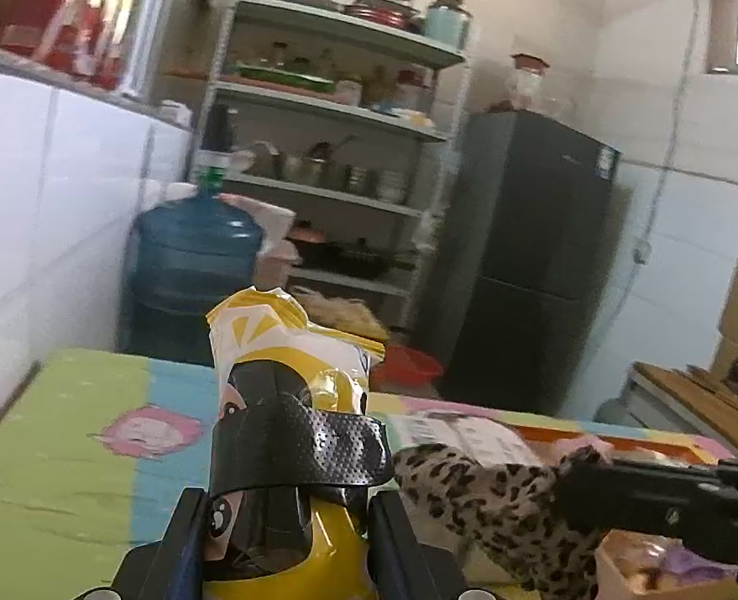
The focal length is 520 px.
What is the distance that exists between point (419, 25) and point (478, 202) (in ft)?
2.740

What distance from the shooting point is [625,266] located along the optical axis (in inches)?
87.82

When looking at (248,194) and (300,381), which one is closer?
(300,381)

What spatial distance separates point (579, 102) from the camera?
2609mm

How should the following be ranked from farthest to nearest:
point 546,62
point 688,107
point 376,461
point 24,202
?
point 546,62 → point 688,107 → point 24,202 → point 376,461

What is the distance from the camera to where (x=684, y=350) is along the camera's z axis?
5.982 ft

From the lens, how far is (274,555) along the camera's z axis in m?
0.092

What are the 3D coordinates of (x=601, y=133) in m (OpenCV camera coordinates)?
(1.260, -0.913, 2.491)

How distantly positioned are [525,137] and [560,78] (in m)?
0.886

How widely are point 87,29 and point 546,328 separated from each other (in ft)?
7.286

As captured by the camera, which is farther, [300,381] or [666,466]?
[666,466]

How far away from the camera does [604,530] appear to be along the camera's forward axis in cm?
14.5

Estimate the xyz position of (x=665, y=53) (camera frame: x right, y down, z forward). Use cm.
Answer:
(148.1, -123.8, 203.3)

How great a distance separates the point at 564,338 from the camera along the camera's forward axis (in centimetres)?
235.7

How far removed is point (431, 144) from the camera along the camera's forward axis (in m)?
2.306

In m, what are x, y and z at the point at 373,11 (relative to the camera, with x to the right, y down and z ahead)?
(0.057, -1.229, 1.964)

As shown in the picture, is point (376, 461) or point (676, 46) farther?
point (676, 46)

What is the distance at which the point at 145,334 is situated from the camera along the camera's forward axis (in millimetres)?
1002

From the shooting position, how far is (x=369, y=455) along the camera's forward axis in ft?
0.382

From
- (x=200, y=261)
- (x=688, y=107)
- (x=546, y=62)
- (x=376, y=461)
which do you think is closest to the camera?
(x=376, y=461)

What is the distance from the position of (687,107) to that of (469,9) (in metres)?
1.143

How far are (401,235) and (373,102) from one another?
64.9cm

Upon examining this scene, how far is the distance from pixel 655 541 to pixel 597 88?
2.814 m
